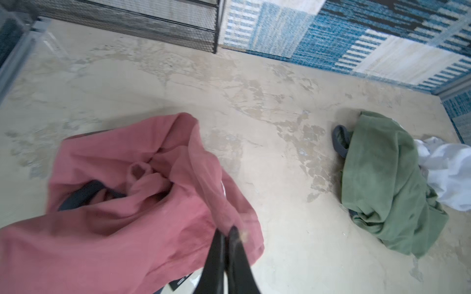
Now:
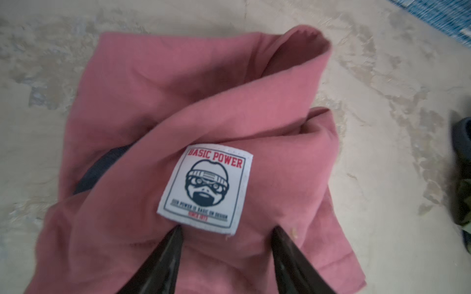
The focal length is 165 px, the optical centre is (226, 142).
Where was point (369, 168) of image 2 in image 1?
[263, 175]
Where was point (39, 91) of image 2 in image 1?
[36, 169]
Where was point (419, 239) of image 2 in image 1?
[308, 219]
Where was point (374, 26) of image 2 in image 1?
[262, 78]
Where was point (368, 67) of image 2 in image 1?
[258, 107]
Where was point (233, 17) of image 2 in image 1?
[156, 97]
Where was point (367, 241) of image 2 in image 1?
[265, 227]
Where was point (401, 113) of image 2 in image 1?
[287, 132]
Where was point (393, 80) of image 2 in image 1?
[279, 111]
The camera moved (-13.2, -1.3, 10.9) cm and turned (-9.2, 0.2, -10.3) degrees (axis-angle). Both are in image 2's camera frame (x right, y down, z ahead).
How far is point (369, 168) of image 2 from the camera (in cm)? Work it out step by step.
Match in image 1: (263, 175)
Lens distortion: small
Without the rotation = (263, 175) rotated by (9.2, -0.2, 10.3) degrees = (258, 154)
Shift in x = 258 - 369 = -111 px
Pixels from centre = 258 - 226 = 32 px
Depth = (focal length · move right - pixels from centre · move ahead) / shift = (165 · (-13.2) - 32 · 10.9) / (-111) = (-2178 - 348.8) / (-111) = -2526.8 / (-111) = 22.8 cm
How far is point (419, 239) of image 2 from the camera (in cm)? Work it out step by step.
Match in image 1: (308, 219)
Lens distortion: small, but non-square pixels can throw off triangulation
Depth by eye ≈ 22.9 cm
